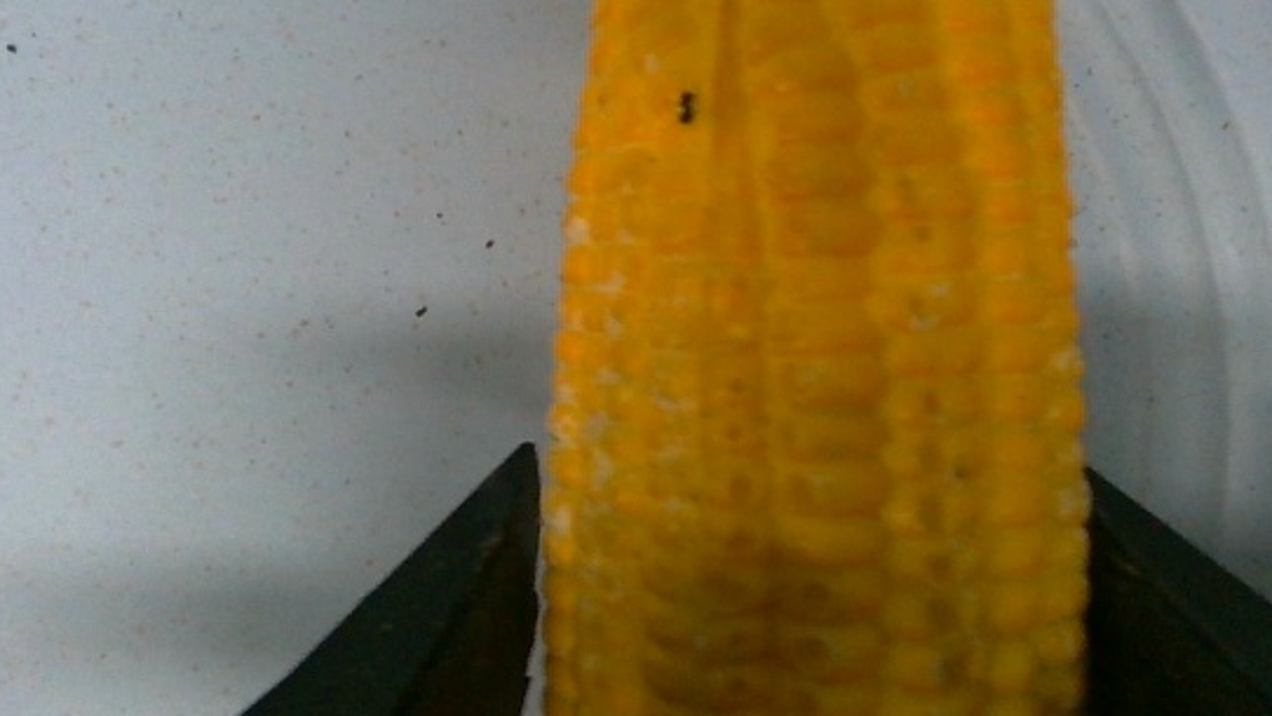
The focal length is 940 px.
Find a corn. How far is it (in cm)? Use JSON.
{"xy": [820, 498], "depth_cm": 6.8}
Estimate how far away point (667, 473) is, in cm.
7.1
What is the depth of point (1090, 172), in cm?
11.1
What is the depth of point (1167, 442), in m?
0.111
